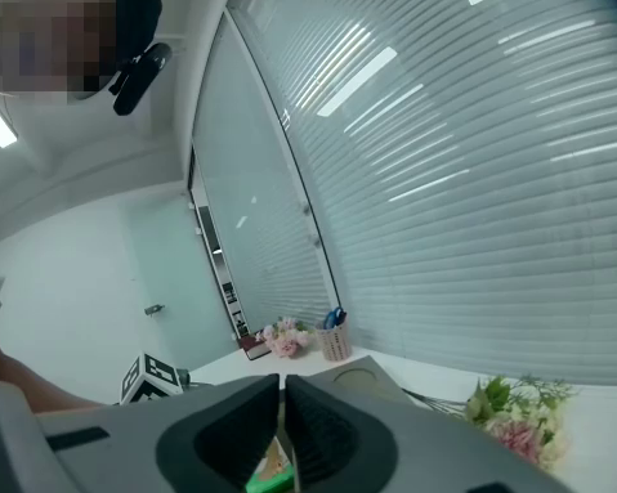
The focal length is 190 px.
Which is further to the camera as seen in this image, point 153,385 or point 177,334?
point 177,334

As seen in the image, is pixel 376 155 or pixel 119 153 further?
pixel 119 153

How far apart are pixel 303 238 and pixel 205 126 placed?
46.58 inches

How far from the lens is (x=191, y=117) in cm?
129.6

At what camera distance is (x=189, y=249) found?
1947 mm

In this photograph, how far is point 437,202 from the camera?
32.6 cm

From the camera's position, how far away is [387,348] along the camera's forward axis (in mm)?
458

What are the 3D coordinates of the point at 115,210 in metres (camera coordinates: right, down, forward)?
(-2.118, -0.495, 1.567)

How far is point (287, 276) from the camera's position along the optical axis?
2.466ft

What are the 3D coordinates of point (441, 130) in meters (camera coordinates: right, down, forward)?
(0.229, -0.204, 0.288)

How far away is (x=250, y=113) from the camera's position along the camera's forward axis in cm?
69.7

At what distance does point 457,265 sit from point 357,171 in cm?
28.3

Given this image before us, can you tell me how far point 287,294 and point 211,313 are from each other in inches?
61.79

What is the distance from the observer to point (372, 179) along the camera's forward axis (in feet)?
1.360

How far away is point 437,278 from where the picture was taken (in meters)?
0.347

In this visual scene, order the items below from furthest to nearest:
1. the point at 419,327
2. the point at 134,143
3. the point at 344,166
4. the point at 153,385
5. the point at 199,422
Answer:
the point at 134,143
the point at 344,166
the point at 419,327
the point at 153,385
the point at 199,422

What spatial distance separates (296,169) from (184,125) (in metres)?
1.745
